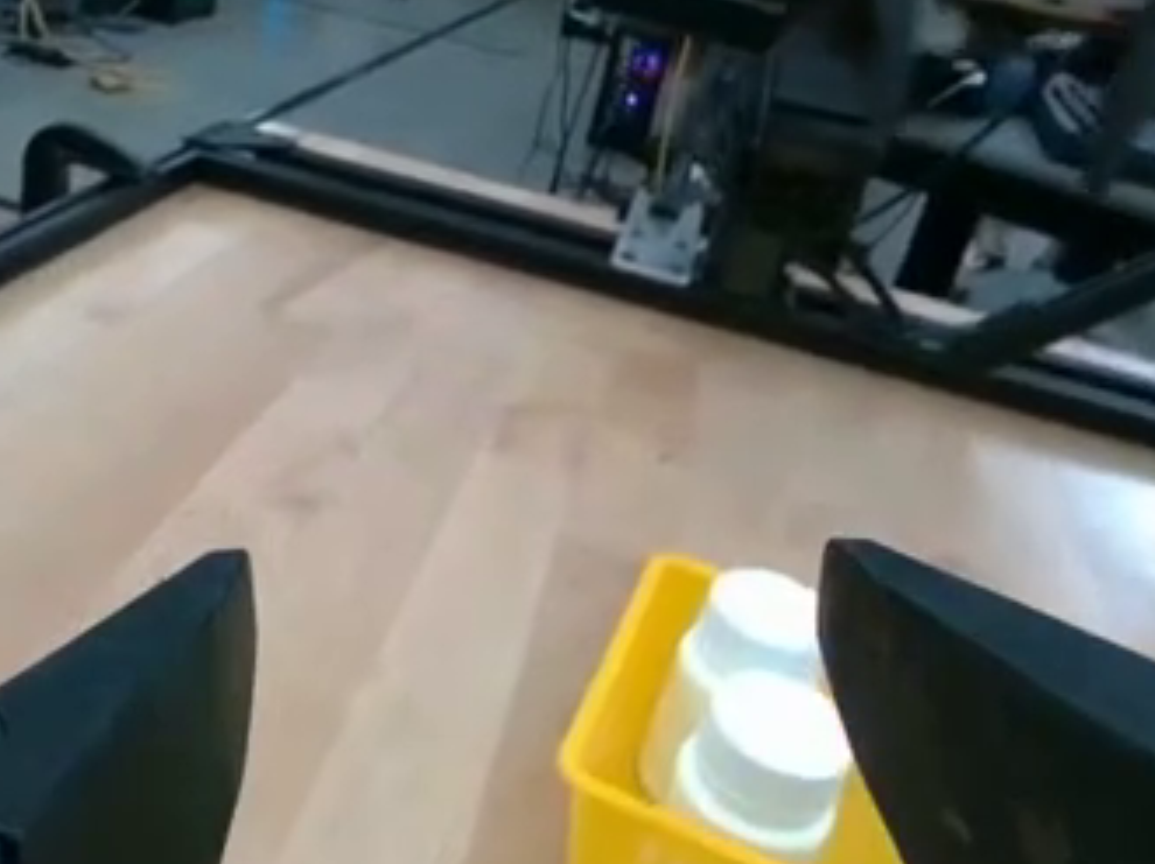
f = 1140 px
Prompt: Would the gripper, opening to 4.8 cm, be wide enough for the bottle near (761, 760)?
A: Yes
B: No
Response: A

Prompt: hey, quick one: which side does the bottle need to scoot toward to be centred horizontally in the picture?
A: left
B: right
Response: A

